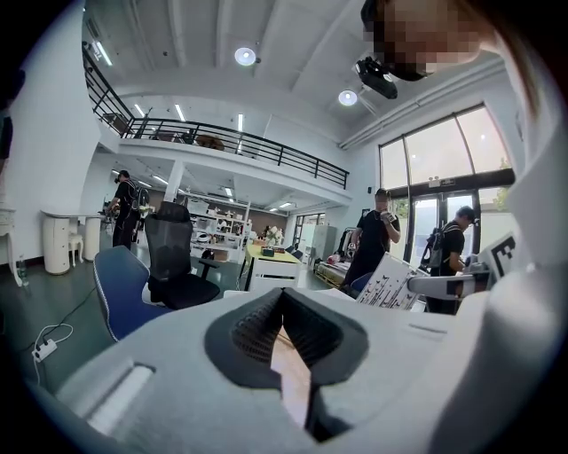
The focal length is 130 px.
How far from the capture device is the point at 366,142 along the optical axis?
12.807 ft

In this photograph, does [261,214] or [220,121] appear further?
[261,214]

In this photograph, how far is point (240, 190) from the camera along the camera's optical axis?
5241 millimetres

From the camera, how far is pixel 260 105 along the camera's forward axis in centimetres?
363.2

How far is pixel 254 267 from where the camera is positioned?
0.912 meters

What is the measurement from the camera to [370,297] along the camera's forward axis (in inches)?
7.76

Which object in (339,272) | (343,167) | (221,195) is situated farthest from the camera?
(221,195)

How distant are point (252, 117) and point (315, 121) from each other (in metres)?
2.457

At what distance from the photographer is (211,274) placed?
253.2cm

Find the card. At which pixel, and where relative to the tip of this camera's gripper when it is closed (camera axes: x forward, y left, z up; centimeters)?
(390,283), offset (7.4, -17.9, -5.1)

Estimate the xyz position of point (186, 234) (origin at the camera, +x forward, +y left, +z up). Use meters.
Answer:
(1.203, 0.982, -0.115)

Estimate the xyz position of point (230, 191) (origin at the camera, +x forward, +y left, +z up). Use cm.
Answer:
(483.4, 199.2, 123.1)

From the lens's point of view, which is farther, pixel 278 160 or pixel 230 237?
pixel 278 160

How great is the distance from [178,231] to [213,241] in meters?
2.517

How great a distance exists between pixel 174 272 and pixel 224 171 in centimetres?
297.1

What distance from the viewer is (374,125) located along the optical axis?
309.0cm

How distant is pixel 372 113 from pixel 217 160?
5.318 m

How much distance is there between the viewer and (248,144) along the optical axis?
388.8 centimetres
